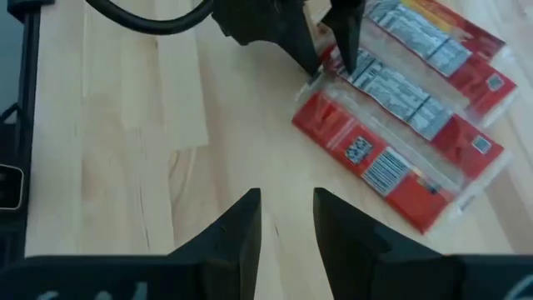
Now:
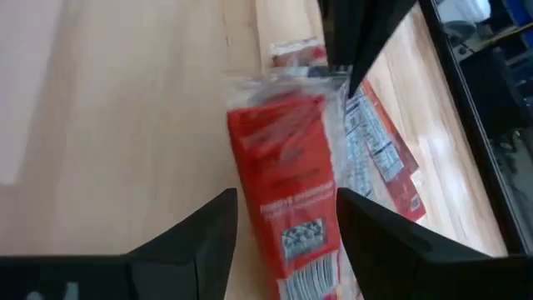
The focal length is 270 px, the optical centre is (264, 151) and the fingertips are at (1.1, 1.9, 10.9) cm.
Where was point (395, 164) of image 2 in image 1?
[457, 57]
